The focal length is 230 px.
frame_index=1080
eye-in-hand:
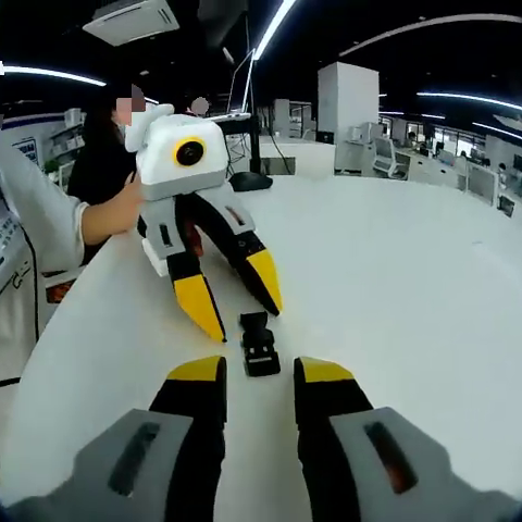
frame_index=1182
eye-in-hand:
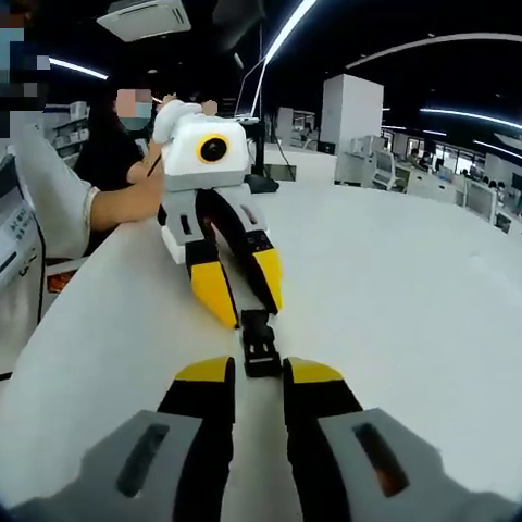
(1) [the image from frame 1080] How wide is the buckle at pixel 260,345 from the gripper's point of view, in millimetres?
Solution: 21 mm.
